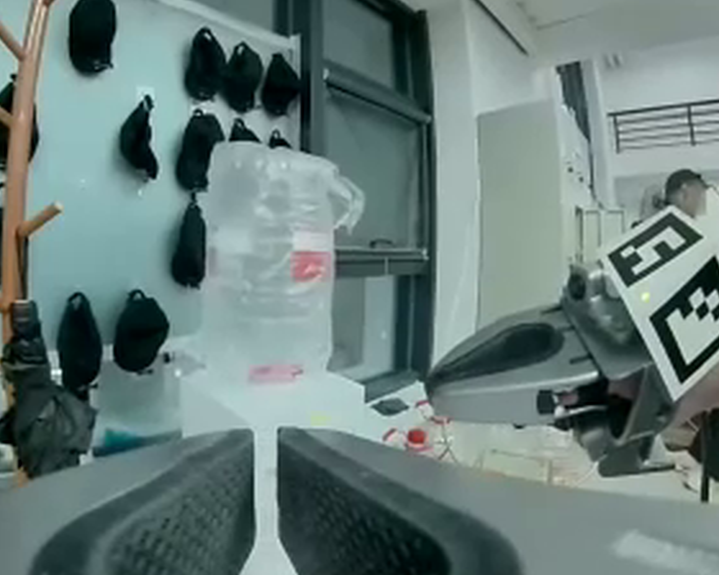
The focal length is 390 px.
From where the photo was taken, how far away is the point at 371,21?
1950mm

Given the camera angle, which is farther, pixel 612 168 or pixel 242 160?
pixel 612 168

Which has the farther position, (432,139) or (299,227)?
(432,139)

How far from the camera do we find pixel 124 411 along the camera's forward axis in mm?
1108

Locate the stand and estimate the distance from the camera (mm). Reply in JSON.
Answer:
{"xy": [24, 137], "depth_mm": 405}

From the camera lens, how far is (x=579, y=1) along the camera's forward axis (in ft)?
7.84

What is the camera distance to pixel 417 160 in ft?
6.93

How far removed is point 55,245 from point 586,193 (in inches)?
104.84

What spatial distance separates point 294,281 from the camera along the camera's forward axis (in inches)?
27.65

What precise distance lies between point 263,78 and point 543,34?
2.84 meters

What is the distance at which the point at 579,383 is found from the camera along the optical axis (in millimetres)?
223

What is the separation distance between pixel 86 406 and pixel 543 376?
59.8cm

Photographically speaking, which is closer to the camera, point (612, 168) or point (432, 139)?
point (432, 139)

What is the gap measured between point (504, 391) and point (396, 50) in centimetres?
243.9

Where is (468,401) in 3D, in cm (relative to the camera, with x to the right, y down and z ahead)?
(6.9, 7.1, 24.4)

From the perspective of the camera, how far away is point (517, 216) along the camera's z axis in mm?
1922

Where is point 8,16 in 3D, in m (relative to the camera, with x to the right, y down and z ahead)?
(-0.953, -0.758, 0.641)

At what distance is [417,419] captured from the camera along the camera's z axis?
1.49 meters
